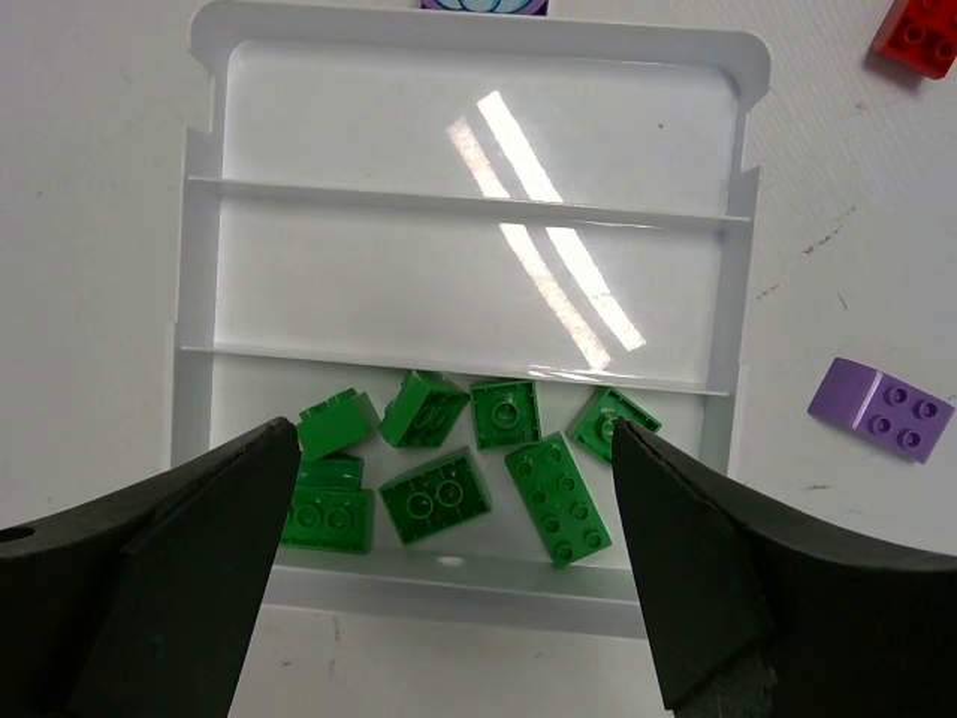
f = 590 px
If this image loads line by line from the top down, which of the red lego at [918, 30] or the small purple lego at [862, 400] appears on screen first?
The red lego.
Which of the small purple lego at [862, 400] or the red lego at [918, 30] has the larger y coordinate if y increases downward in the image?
The small purple lego.
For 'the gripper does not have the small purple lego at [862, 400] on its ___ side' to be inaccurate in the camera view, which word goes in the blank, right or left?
Right.
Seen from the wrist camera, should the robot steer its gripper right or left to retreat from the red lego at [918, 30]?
Left.
